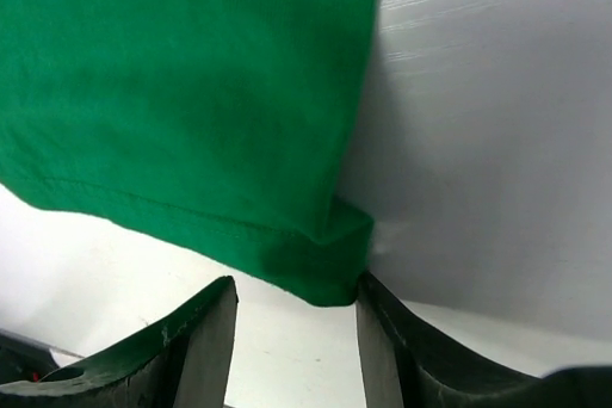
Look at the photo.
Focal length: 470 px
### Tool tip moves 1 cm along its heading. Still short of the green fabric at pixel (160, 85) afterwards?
Yes.

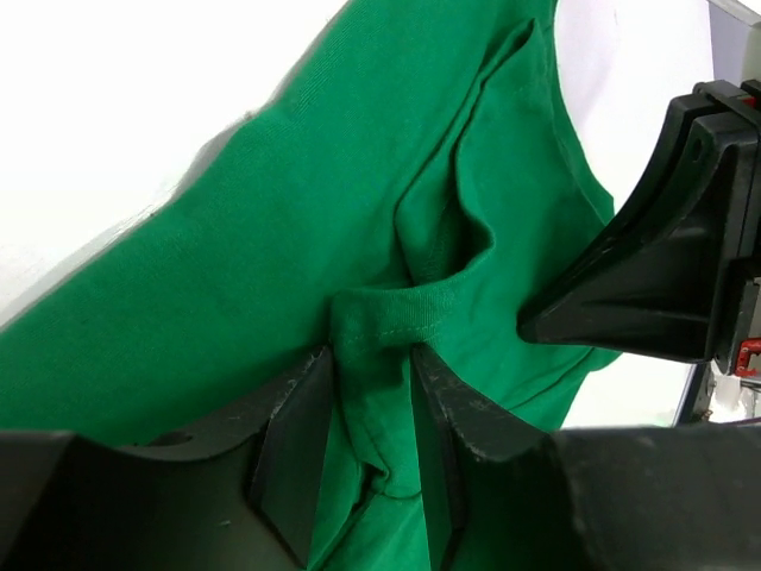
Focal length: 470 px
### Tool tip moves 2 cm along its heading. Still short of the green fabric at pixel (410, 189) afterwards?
Yes.

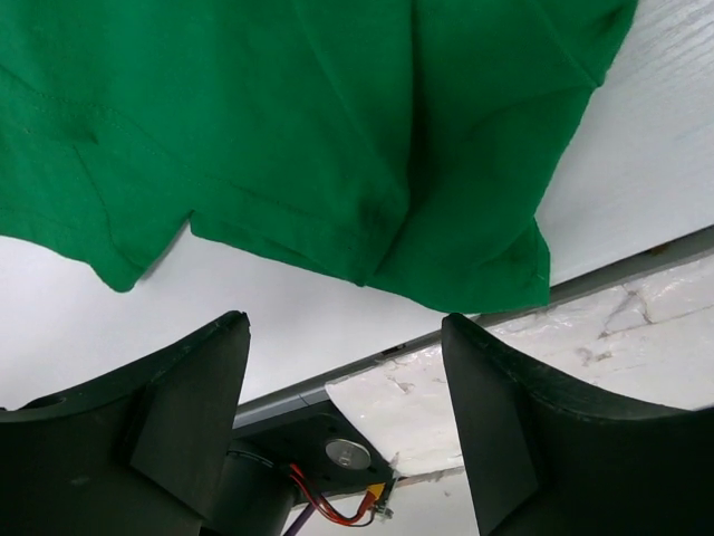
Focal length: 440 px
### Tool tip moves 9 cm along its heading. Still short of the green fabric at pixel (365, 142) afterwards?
No.

